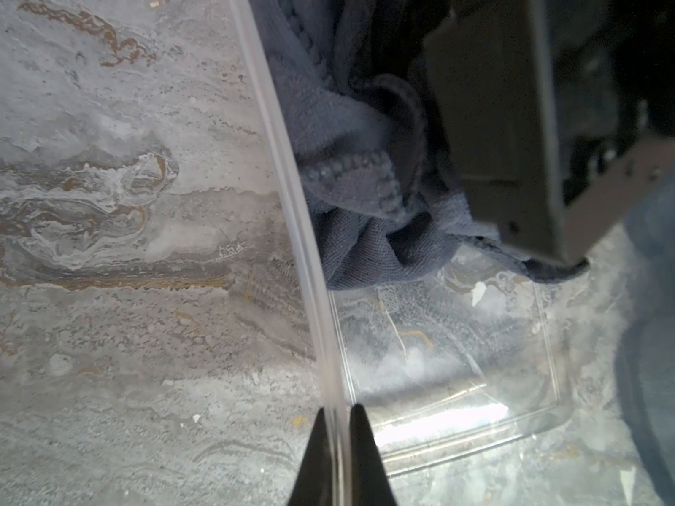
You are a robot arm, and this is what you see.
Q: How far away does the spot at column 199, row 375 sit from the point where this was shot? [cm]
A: around 14.4 centimetres
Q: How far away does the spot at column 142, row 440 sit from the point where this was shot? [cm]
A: around 14.1 centimetres
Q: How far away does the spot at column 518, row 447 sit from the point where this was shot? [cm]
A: around 14.9 centimetres
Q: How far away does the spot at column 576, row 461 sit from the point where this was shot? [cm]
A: around 15.0 centimetres
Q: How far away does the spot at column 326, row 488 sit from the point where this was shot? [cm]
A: around 6.0 centimetres
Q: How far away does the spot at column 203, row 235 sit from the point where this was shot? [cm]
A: around 14.9 centimetres
